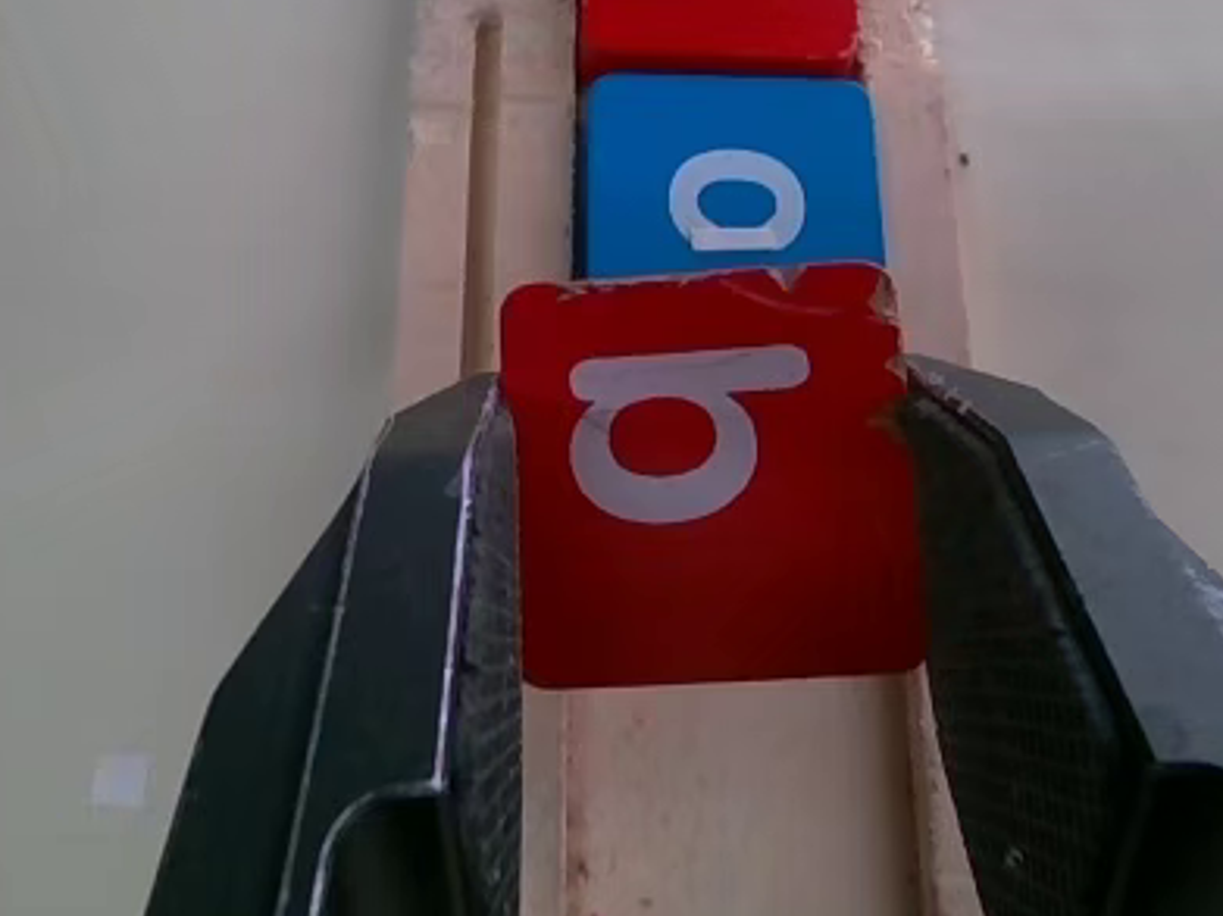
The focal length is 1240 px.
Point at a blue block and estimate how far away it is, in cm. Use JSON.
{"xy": [714, 170], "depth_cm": 12.7}
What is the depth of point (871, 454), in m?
0.09
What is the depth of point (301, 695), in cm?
6.2
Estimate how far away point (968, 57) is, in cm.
14.2
